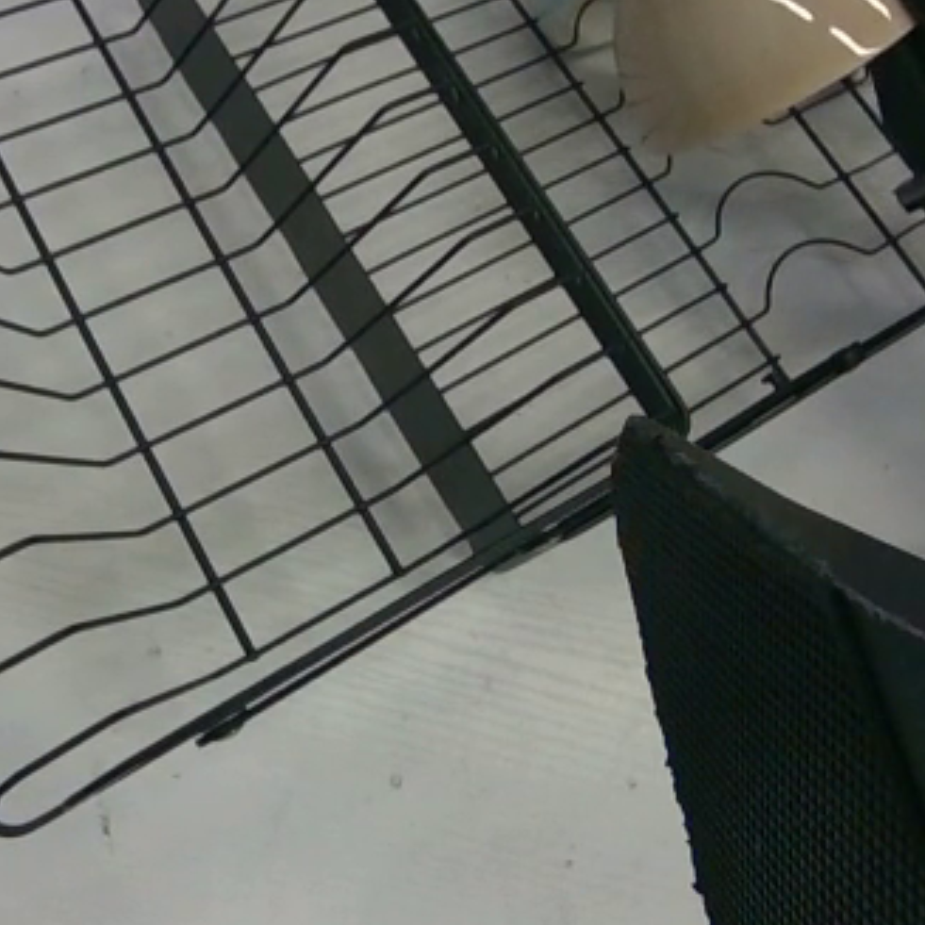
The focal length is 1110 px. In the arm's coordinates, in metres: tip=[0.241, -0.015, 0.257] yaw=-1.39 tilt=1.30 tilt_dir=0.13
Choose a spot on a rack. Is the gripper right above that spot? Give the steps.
Rack: pixel (114, 219)
Where the gripper would land: (155, 709)
Gap right in the picture ≈ -0.029 m
Gap up in the picture ≈ 0.181 m
Picture right, in the arm's axes = (cos(yaw), sin(yaw)) = (cos(-1.39), sin(-1.39)) = (0.180, -0.984)
Picture up, in the arm's axes = (-sin(yaw), cos(yaw)) = (0.984, 0.180)
Move = gap right · picture right + gap up · picture up = -0.029 · (0.180, -0.984) + 0.181 · (0.984, 0.180) = (0.173, 0.061) m
Target = tip + move = (0.241, -0.015) + (0.173, 0.061) = (0.414, 0.046) m
Length of the move = √(0.173² + 0.061²) = 0.183 m
Lined up (within 0.02 m)? 0.183 ≥ 0.02, so no
